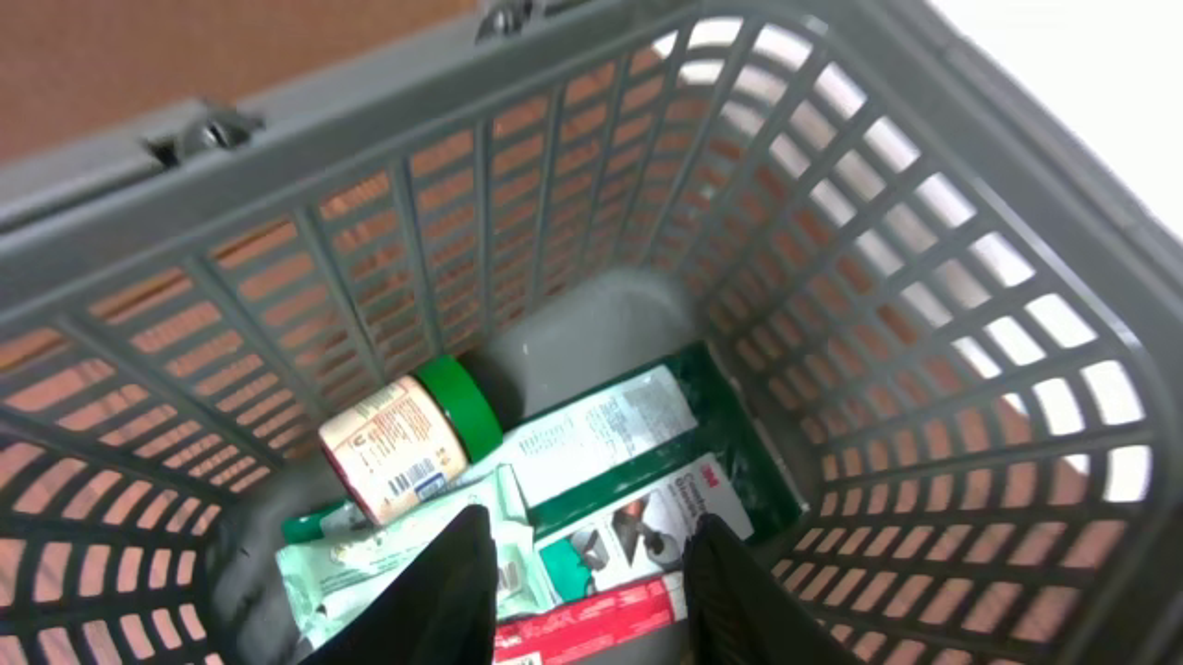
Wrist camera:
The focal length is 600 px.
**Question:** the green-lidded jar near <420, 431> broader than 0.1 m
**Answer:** no

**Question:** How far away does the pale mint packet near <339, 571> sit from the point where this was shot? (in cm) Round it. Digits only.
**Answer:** 32

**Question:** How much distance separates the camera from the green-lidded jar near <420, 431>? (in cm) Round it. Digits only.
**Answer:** 32

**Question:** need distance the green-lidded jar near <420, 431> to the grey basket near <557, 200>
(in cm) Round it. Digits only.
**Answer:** 14

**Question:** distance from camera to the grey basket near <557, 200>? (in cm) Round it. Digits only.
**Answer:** 31

